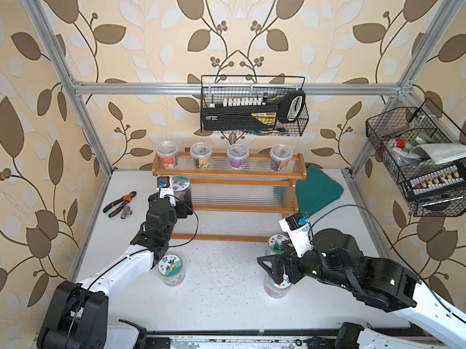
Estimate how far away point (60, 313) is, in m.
0.432
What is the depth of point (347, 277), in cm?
46.0
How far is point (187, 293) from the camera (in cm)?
87.3
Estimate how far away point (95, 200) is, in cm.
117.3
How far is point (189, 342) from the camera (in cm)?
77.4
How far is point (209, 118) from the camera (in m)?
0.844
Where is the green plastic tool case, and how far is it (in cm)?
(314, 193), 76.8 cm
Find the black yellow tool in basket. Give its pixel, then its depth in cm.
(262, 114), 82.6 cm
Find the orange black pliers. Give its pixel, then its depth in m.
(122, 204), 1.098 m
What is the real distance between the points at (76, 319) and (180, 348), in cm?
39.4
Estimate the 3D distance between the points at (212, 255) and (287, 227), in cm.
44.5
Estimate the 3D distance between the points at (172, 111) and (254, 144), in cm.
37.5
